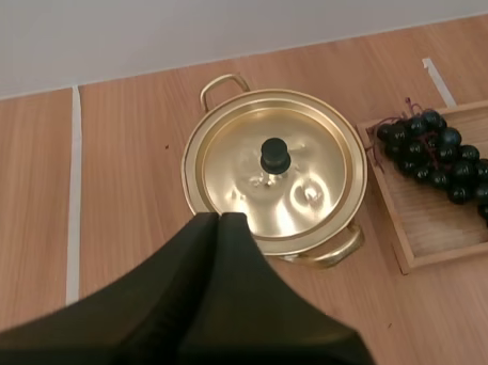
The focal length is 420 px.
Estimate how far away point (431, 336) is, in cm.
36.7
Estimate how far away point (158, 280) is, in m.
0.077
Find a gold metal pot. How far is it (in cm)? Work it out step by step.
Position in the image: (274, 156)
Endpoints: (186, 146), (364, 195)
Span in pixels = √((364 - 186)² + (195 - 146)²) = 185 px
Real span ≈ 16.9 cm
Depth = focal length × real span / span in pixels = 420 × 16.9 / 185 = 38.4 cm
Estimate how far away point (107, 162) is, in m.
0.468
